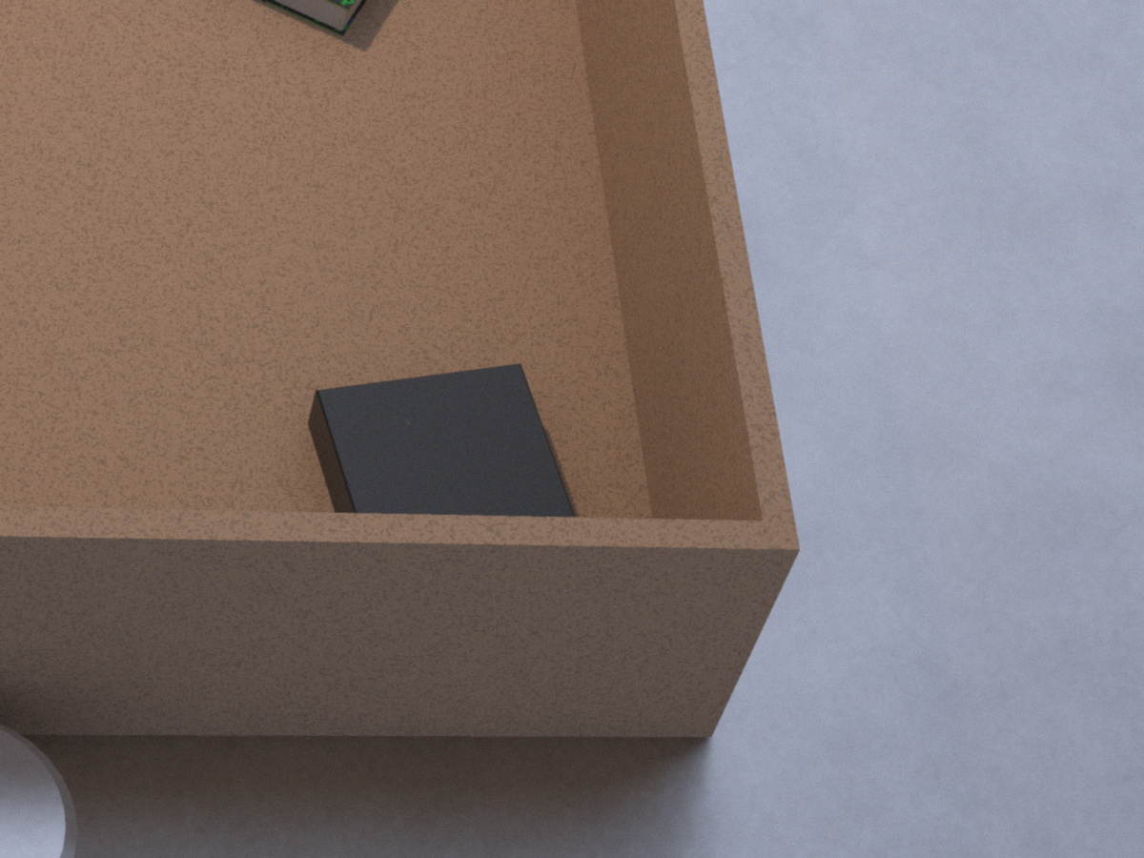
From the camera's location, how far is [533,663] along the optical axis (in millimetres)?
1097

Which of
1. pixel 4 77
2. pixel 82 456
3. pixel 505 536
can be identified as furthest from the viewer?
pixel 4 77

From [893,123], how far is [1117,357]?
0.440 ft

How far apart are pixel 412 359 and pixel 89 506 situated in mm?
137

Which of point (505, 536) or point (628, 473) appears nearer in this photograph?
point (505, 536)

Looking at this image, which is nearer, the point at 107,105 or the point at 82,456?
the point at 82,456

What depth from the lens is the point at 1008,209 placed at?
4.337 feet

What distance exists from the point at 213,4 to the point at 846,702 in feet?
1.23

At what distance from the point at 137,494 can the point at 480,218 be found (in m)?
0.19

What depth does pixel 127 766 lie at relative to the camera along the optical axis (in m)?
1.10

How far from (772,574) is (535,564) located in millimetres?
79

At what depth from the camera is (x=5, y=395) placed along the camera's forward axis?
1.17 metres

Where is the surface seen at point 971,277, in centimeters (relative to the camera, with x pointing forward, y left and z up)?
(129.7, -15.6, 5.9)

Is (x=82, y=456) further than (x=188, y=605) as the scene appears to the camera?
Yes

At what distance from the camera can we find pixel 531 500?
1.16m

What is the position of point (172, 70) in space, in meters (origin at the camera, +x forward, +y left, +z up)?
(1.272, 0.153, 0.137)

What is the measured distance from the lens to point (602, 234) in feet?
4.16

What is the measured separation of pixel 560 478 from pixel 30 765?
8.80 inches

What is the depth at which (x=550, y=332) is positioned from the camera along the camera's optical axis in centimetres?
123.6

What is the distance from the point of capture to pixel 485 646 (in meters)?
1.08

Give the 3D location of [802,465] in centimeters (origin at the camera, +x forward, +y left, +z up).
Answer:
(122.8, -8.5, -1.4)

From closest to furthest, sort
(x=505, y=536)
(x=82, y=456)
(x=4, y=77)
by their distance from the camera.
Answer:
(x=505, y=536) → (x=82, y=456) → (x=4, y=77)

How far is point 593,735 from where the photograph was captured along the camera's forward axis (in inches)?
44.94
